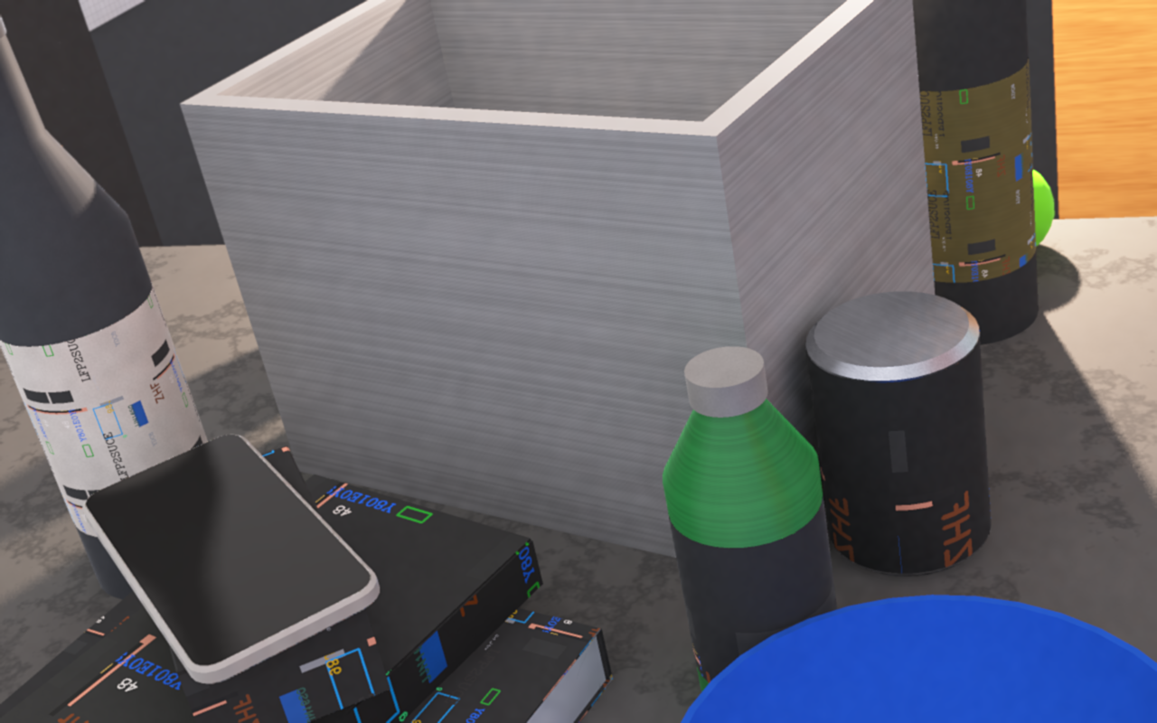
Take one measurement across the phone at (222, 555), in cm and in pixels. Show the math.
True size ≈ 7.7 cm
Endpoints: (144, 607), (304, 501)
Size in the image = √((304 - 144)² + (607 - 501)²) = 192 px
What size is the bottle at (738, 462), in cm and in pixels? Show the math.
True size ≈ 11.5 cm
Endpoints: (717, 348), (770, 636)
Size in the image = √((770 - 717)² + (636 - 348)²) = 293 px
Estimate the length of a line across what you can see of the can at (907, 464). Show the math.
True size ≈ 12.7 cm
Endpoints: (886, 292), (922, 575)
Size in the image = √((922 - 886)² + (575 - 292)²) = 285 px
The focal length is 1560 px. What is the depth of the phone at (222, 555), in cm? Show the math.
Distance from the camera = focal length × true size / size in the image = 1560 × 7.7 / 192 = 62.6 cm
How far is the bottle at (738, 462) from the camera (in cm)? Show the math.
Distance from the camera = focal length × true size / size in the image = 1560 × 11.5 / 293 = 61.2 cm
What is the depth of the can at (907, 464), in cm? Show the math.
Distance from the camera = focal length × true size / size in the image = 1560 × 12.7 / 285 = 69.5 cm
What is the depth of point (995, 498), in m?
0.738
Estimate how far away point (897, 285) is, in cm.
78.3
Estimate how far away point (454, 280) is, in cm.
72.7
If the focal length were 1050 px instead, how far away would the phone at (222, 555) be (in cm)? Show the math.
Distance from the camera = focal length × true size / size in the image = 1050 × 7.7 / 192 = 42.1 cm
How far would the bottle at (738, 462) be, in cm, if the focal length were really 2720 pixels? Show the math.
Distance from the camera = focal length × true size / size in the image = 2720 × 11.5 / 293 = 106.8 cm
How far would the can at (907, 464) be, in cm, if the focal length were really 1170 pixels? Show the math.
Distance from the camera = focal length × true size / size in the image = 1170 × 12.7 / 285 = 52.1 cm
